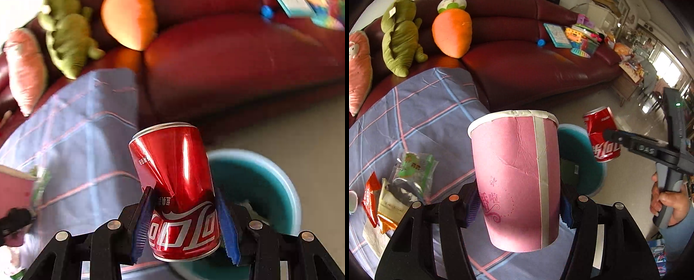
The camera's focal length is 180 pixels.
The picture puts the teal trash bin at <264, 180> at a depth of 297 mm.
The picture puts the dented red cola can at <179, 192> at a depth of 108 mm.
The depth of pixel <88, 143> is 339 mm.
